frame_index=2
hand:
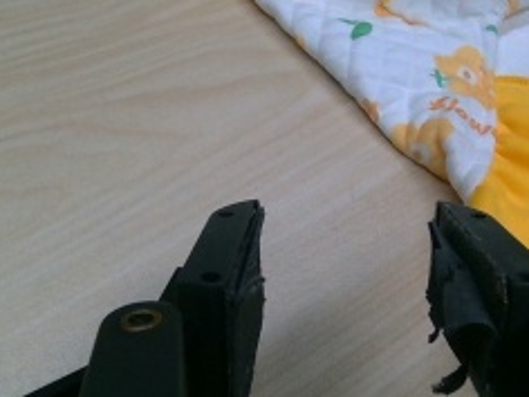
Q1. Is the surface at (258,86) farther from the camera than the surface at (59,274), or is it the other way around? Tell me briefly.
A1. Farther: the surface at (258,86)

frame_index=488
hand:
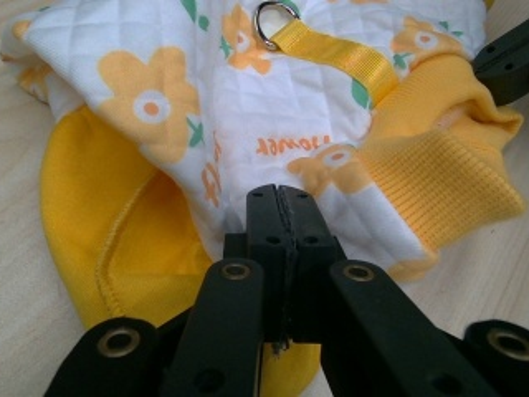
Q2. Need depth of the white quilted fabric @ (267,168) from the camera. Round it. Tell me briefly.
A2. The camera is 11 centimeters from the white quilted fabric @ (267,168).

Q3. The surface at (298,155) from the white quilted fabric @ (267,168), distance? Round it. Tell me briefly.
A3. Looks like 1 centimeter.

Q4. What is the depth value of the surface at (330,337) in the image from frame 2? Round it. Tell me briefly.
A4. Estimated at 12 centimeters.

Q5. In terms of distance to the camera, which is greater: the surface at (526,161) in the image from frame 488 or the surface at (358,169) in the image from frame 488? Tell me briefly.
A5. Probably the surface at (526,161) in the image from frame 488.

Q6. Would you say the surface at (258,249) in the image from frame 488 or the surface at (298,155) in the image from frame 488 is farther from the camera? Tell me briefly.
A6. The surface at (298,155) in the image from frame 488 sits farther back.

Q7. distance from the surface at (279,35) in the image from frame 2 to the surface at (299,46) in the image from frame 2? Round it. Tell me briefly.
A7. About 1 centimeter.

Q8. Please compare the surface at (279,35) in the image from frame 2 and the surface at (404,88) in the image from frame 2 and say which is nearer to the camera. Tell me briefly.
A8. The closer one is the surface at (404,88) in the image from frame 2.

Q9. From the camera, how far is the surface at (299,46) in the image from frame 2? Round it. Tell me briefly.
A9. That's 19 centimeters.

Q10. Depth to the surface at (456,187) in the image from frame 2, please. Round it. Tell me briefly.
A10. Estimated at 15 centimeters.

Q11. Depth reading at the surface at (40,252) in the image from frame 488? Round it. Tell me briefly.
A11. It's roughly 10 centimeters from the lens.

